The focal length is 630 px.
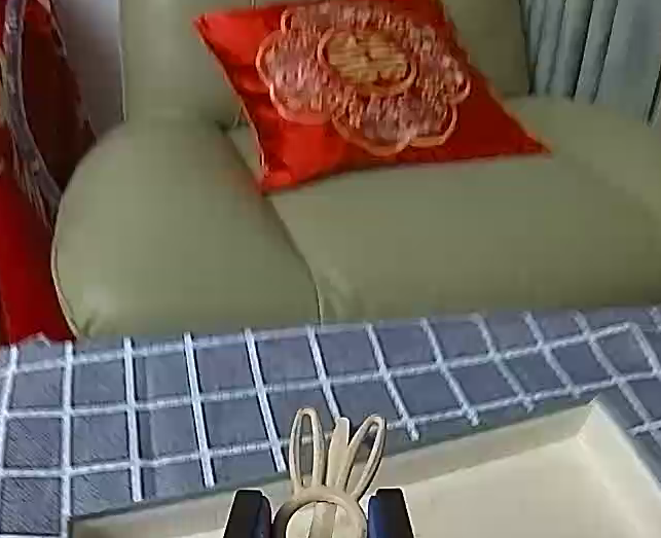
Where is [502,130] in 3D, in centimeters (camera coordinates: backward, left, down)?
(-88.9, -24.8, -20.6)

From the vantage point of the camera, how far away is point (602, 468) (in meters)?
0.328

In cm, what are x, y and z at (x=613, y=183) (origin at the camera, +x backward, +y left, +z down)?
(-83.5, -39.9, -12.9)

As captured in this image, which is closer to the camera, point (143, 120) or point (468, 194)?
point (468, 194)

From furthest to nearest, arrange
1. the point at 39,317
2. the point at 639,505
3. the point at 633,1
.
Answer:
the point at 633,1, the point at 39,317, the point at 639,505

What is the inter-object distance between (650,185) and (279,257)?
554 mm

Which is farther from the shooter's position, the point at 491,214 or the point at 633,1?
the point at 633,1

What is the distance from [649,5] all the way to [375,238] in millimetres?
792

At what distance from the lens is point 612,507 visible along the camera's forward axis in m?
0.310

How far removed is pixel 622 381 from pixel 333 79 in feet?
1.958

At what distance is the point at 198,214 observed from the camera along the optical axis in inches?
25.94

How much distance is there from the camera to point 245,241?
0.640 meters

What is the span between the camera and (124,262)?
580 mm

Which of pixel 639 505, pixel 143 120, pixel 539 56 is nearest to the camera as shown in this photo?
pixel 639 505

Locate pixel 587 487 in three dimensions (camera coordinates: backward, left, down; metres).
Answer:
(-0.321, -0.146, 0.119)

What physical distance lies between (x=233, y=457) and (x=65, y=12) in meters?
1.347

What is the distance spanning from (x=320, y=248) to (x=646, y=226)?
42.8 centimetres

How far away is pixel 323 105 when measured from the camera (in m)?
0.827

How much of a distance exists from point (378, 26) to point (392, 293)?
0.499m

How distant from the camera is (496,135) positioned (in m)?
0.879

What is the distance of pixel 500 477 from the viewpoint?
12.77 inches

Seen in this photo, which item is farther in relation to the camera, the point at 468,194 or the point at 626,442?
the point at 468,194

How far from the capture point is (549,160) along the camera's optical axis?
0.868 metres
